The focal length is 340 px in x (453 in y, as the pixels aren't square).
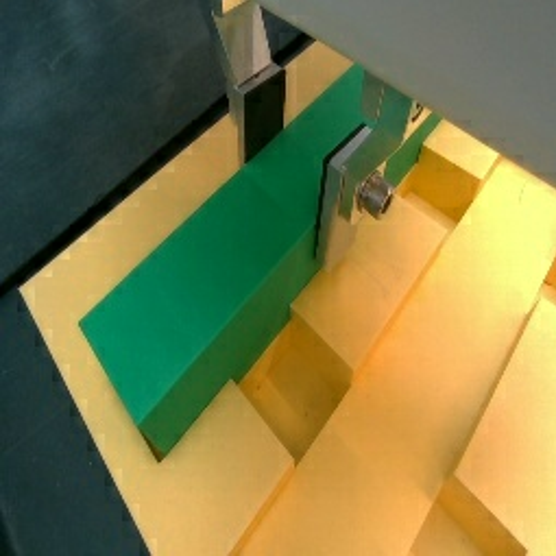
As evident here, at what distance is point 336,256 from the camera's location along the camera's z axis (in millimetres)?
132

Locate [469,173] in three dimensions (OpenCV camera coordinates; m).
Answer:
(0.096, -0.039, 0.171)

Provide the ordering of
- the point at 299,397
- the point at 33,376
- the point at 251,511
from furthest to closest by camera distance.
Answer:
the point at 33,376
the point at 299,397
the point at 251,511

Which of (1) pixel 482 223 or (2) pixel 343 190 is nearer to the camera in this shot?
(2) pixel 343 190

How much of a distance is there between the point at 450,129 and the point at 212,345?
0.160 metres

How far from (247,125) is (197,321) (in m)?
0.061

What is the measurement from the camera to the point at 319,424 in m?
0.146

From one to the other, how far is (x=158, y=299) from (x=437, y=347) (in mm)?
110

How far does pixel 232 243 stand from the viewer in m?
0.121

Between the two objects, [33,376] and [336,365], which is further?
[33,376]

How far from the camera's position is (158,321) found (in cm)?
10.8

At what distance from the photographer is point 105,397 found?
129mm

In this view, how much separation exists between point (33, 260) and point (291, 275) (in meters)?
0.201

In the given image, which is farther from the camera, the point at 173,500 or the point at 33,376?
the point at 33,376

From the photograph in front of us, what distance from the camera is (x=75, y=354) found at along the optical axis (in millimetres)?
138

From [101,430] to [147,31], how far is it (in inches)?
9.32

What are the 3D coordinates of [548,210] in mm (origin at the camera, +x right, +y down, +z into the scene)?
(133, -25, 169)

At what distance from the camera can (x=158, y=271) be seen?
0.115 meters

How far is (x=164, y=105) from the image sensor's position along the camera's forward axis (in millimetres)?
272

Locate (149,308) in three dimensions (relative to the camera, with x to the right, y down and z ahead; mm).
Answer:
(-42, 7, 110)

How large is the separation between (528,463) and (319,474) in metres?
0.068

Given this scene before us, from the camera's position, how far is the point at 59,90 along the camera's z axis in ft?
0.772

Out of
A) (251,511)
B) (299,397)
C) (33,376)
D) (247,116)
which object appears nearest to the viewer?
(251,511)
